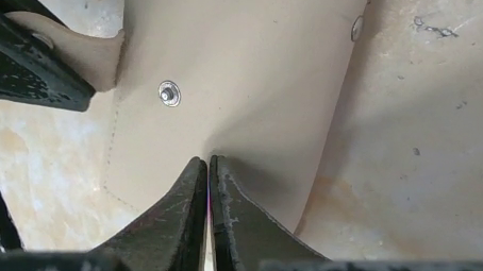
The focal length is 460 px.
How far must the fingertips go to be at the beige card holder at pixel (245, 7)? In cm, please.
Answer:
5.2
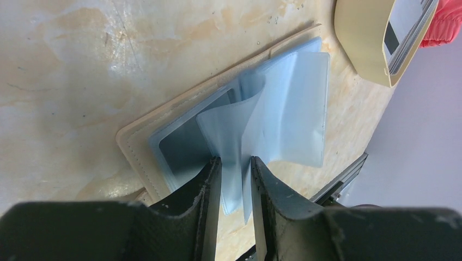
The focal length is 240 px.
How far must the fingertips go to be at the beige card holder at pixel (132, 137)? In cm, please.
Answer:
6.5
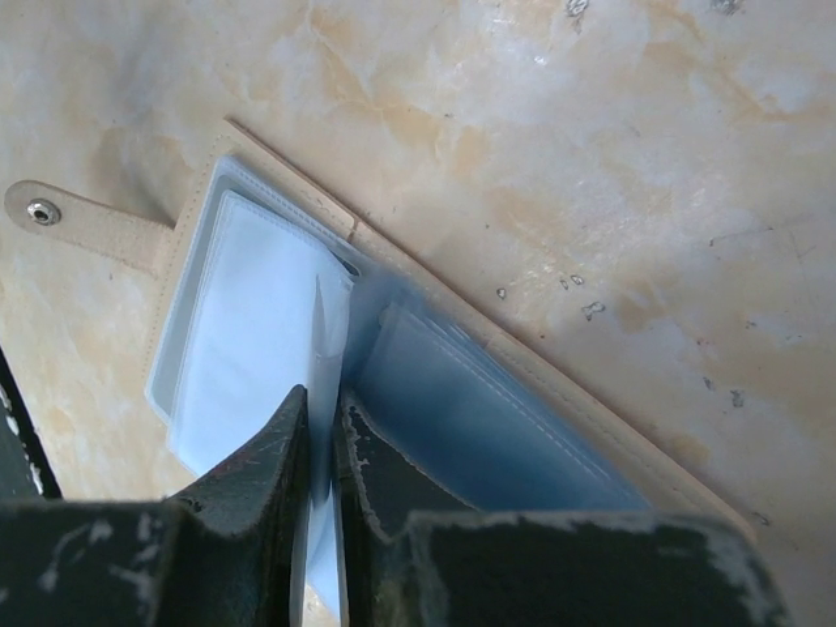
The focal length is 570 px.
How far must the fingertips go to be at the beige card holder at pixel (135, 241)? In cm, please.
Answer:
9.4
